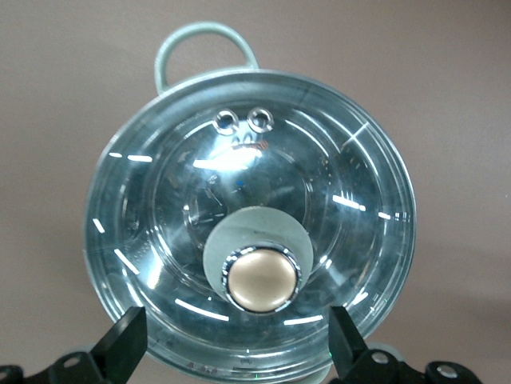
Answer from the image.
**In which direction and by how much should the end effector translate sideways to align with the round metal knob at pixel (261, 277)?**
Right 1.2 centimeters

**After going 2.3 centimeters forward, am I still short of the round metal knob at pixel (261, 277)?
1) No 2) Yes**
1)

